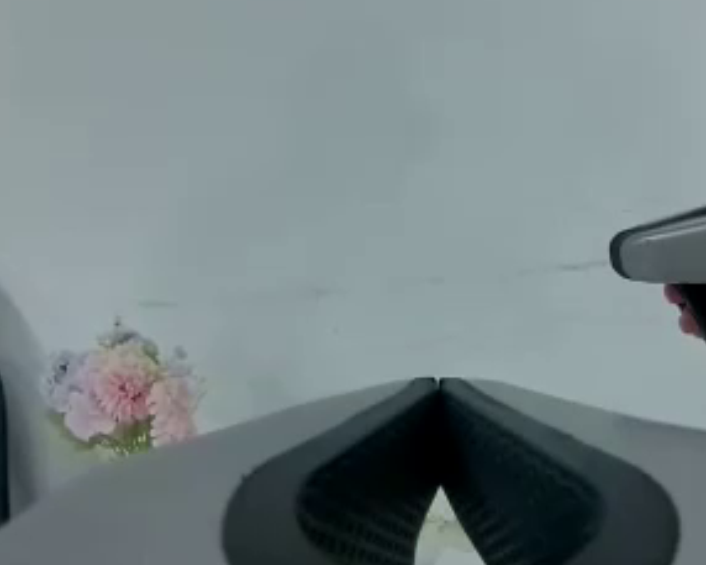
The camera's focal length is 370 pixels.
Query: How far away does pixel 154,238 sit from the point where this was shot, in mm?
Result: 598
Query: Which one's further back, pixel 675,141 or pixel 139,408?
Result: pixel 675,141
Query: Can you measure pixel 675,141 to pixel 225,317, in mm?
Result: 935
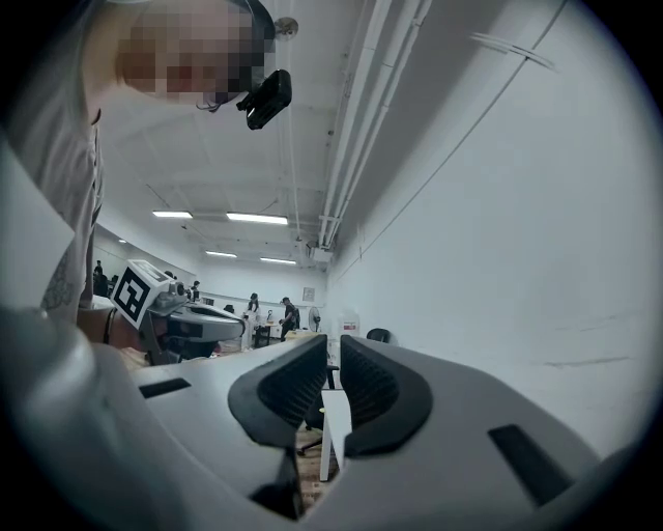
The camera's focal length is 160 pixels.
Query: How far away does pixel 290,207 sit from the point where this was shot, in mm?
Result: 3436
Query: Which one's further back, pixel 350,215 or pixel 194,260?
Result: pixel 194,260
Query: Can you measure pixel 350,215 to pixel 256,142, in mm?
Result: 2154
